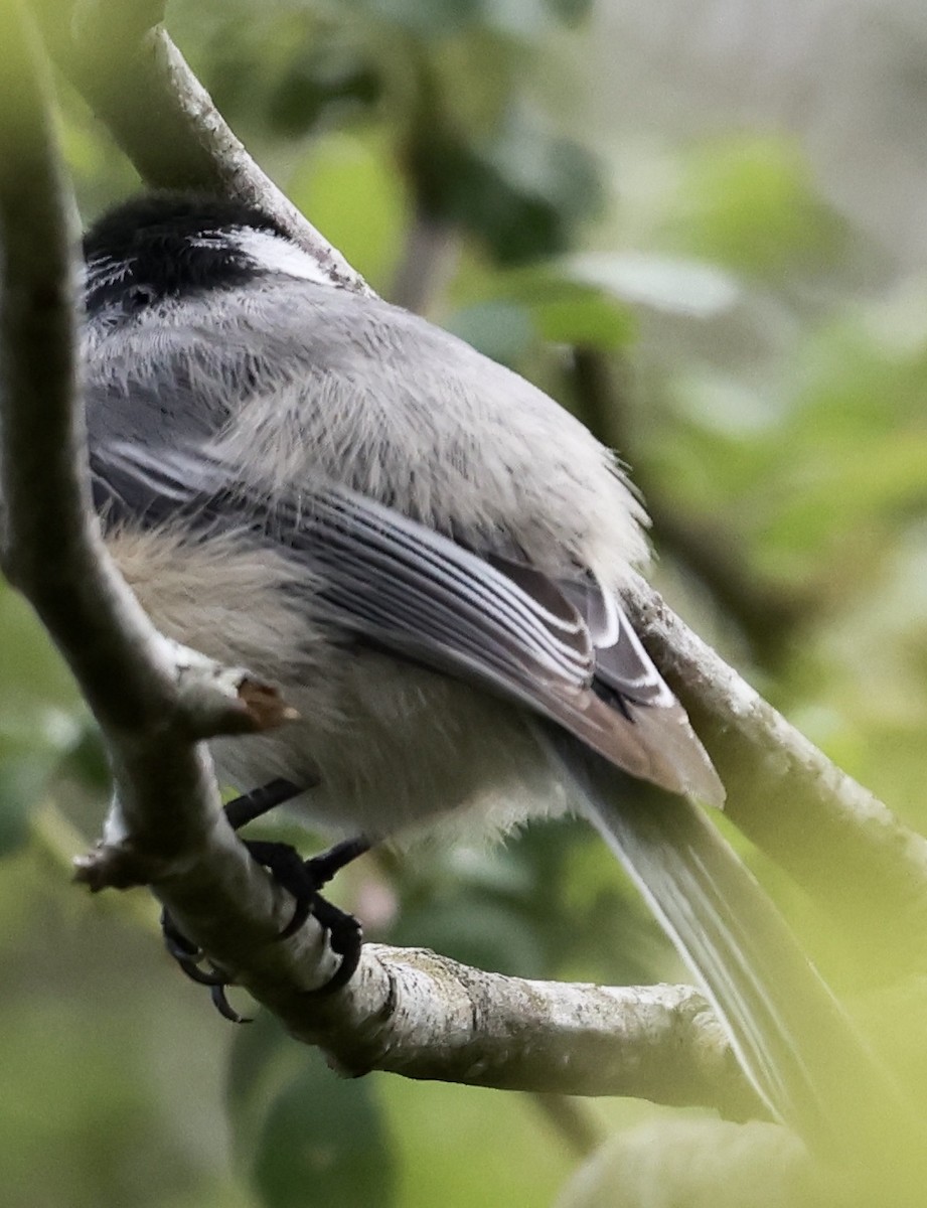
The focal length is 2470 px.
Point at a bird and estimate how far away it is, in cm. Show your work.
Pixel: (406, 582)
Edges: (95, 228), (818, 1111)
Size in pixels = sqrt((818 - 95)**2 + (1111 - 228)**2) = 1141 px
Actual size ~ 12.2 cm
Distance from the camera = focal length * actual size / size in pixels = 2470 * 12.2 / 1141 = 26.4 cm
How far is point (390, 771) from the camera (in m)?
0.268
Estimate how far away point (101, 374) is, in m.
0.287
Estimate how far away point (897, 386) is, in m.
0.363
